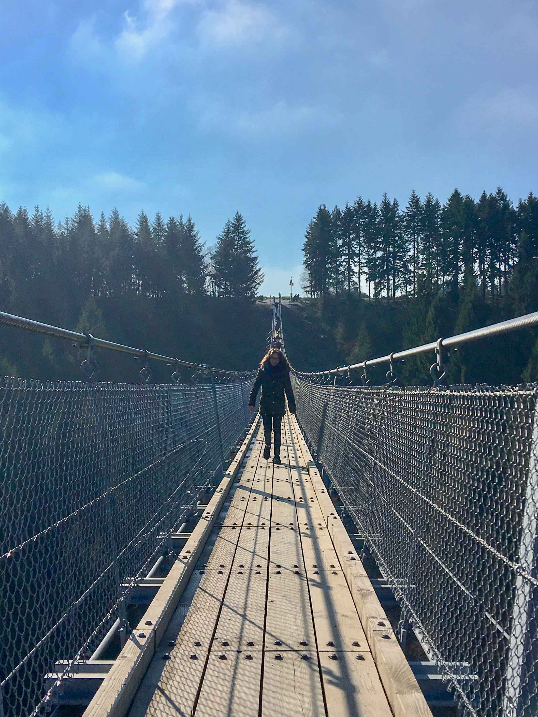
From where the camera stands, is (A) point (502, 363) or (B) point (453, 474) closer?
(B) point (453, 474)

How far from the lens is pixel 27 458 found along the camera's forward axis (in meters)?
2.72

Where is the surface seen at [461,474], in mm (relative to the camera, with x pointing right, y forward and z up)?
(677, 2531, -406)

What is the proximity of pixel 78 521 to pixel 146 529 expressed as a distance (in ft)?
4.19

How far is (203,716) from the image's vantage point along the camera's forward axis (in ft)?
7.84

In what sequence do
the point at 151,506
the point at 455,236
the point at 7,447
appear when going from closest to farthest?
the point at 7,447, the point at 151,506, the point at 455,236

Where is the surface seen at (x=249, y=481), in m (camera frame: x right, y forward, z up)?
(-0.18, 6.83, -1.15)

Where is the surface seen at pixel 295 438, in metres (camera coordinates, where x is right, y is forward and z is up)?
(0.44, 11.60, -1.28)

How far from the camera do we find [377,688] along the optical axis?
2575 millimetres

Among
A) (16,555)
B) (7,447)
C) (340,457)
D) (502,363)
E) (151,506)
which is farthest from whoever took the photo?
(502,363)

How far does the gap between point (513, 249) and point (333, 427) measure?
49.0m

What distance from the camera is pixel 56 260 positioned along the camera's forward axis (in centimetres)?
5330

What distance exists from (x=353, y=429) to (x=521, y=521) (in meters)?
3.56

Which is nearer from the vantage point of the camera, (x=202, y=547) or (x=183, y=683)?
(x=183, y=683)

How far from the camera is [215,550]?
4316mm

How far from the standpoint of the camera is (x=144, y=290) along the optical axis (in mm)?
60042

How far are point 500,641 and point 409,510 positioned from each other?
1148mm

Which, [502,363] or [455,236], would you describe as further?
[455,236]

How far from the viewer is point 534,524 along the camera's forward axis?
1.67 meters

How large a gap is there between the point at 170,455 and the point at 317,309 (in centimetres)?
6220

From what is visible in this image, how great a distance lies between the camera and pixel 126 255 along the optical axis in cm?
5835

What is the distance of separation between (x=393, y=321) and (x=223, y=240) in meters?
16.5

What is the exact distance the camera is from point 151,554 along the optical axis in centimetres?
425
